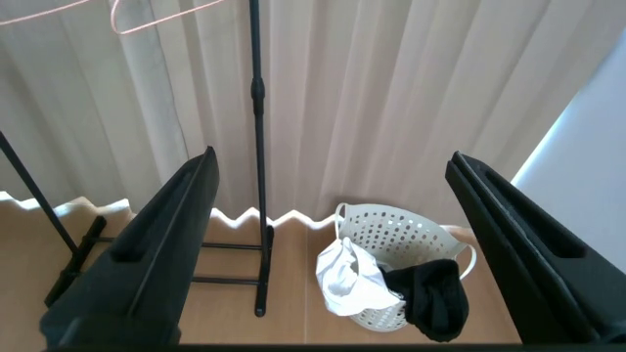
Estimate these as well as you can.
Camera distance of pixel x=294, y=75? Round it. Don't use digits.
Answer: One hundred one centimetres.
Camera distance of pixel x=529, y=96? Round it. Don't use digits.
Answer: One hundred five centimetres.
Camera distance of pixel x=64, y=277? Round it. Don't use digits.
Answer: One hundred eighteen centimetres.
Camera distance of pixel x=155, y=98? Round it. Don't use digits.
Answer: One hundred centimetres.
